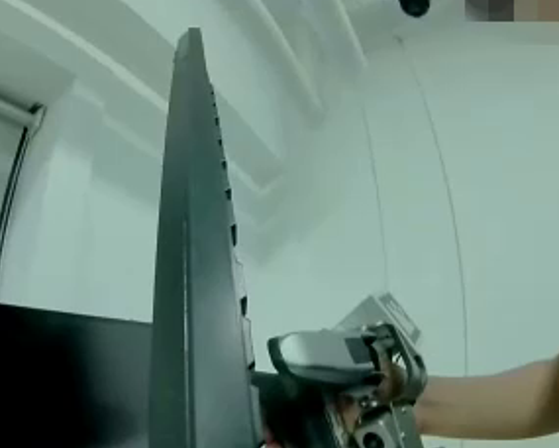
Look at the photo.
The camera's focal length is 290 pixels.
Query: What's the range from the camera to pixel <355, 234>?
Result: 52in
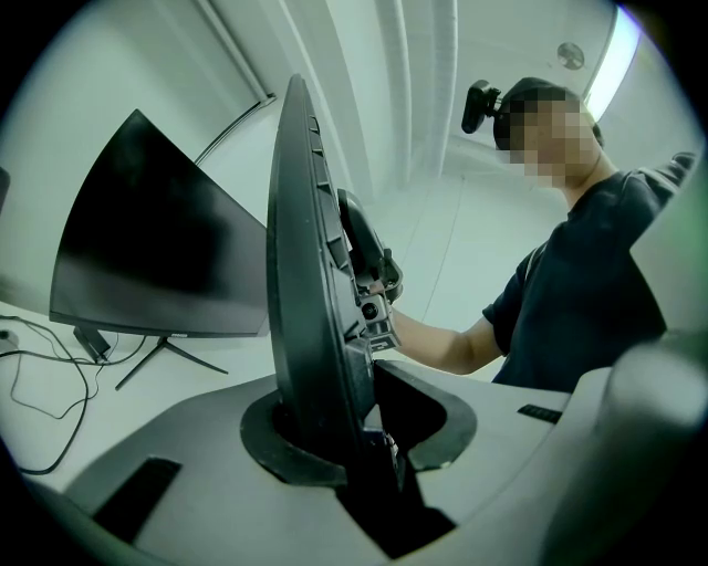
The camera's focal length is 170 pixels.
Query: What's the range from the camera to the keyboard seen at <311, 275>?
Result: 3in
